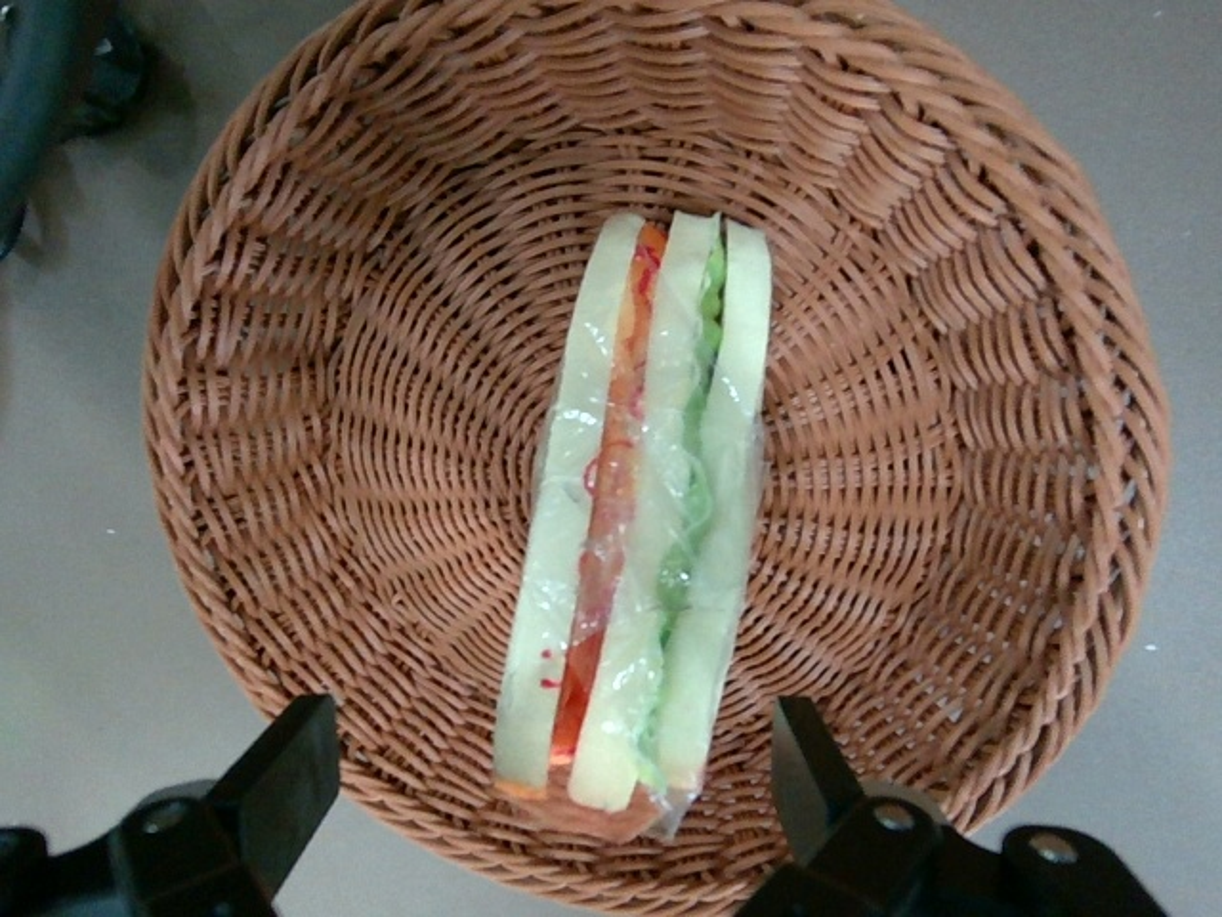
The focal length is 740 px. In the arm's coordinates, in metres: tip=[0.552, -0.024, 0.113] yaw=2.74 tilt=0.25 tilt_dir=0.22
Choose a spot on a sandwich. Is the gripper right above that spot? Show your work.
Sandwich: pixel (640, 554)
Spot straight below the gripper: (567, 691)
Gap right in the picture: about 0.015 m
Gap up in the picture: about 0.029 m
Picture right, in the arm's axes = (cos(yaw), sin(yaw)) = (cos(2.74), sin(2.74)) = (-0.920, 0.391)
Picture up, in the arm's axes = (-sin(yaw), cos(yaw)) = (-0.391, -0.920)
Move = gap right * picture right + gap up * picture up = 0.015 * (-0.920, 0.391) + 0.029 * (-0.391, -0.920) = (-0.025, -0.021) m
Goal = tip + move = (0.552, -0.024) + (-0.025, -0.021) = (0.527, -0.045) m
Distance to move = sqrt((-0.025)^2 + (-0.021)^2) = 0.033 m
Lined up (within 0.02 m)? 0.033 >= 0.02, so no
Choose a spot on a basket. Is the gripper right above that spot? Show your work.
Basket: pixel (249, 381)
Spot straight below the gripper: (567, 691)
Gap right in the picture: about -0.125 m
Gap up in the picture: about 0.054 m
Picture right, in the arm's axes = (cos(yaw), sin(yaw)) = (cos(2.74), sin(2.74)) = (-0.920, 0.391)
Picture up, in the arm's axes = (-sin(yaw), cos(yaw)) = (-0.391, -0.920)
Move = gap right * picture right + gap up * picture up = -0.125 * (-0.920, 0.391) + 0.054 * (-0.391, -0.920) = (0.094, -0.099) m
Goal = tip + move = (0.552, -0.024) + (0.094, -0.099) = (0.646, -0.123) m
Distance to move = sqrt(0.094^2 + (-0.099)^2) = 0.137 m
Lined up (within 0.02 m)? 0.137 >= 0.02, so no
